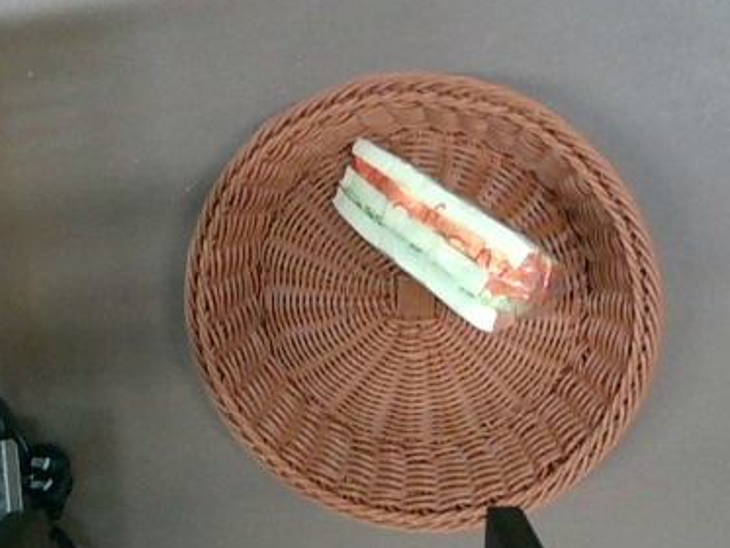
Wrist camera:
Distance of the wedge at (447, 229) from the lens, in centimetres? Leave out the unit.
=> 40.5
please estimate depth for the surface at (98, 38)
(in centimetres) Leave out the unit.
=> 51.0
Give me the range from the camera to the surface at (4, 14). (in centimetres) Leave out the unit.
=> 51.6
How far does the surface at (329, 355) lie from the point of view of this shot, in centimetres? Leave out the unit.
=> 52.5
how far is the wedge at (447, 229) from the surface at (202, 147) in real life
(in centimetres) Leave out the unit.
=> 20.3
